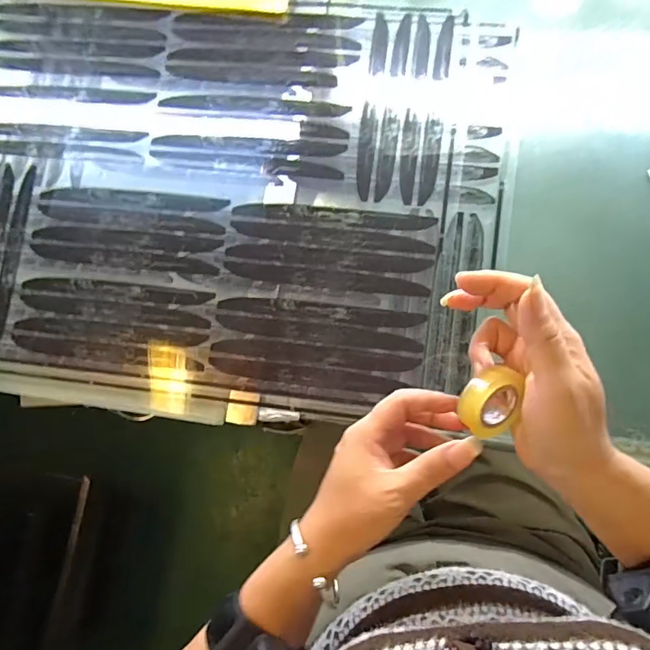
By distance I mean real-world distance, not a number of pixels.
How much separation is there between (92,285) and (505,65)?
460 mm

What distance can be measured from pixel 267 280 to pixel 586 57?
373mm

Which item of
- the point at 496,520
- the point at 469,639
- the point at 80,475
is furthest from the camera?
the point at 80,475

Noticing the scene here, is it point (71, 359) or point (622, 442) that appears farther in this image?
point (71, 359)

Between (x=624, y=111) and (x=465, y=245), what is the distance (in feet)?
0.65

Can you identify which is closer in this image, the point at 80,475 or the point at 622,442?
the point at 622,442

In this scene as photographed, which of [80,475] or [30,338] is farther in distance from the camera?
[80,475]

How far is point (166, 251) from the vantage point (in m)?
0.49

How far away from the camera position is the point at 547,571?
0.41 meters

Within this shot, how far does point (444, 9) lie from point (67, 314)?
48.4 cm

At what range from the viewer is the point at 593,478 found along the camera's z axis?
0.27 metres

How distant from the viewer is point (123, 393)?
1.529 ft

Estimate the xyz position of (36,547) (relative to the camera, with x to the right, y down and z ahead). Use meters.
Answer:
(-0.561, 0.438, 0.870)

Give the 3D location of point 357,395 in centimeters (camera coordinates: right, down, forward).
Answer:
(3.0, 7.1, 43.8)

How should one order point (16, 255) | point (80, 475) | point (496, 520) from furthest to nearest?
point (80, 475), point (16, 255), point (496, 520)

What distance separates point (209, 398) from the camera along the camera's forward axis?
448 mm

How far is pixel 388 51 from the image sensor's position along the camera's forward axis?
0.53 m

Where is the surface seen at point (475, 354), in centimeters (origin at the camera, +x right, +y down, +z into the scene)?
(10.3, 2.4, 32.3)

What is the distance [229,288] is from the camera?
47.6cm

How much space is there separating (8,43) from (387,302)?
50.2 centimetres

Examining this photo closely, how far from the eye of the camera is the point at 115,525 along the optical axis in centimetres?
102.7

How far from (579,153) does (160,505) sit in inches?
42.12

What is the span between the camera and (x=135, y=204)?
1.686 ft
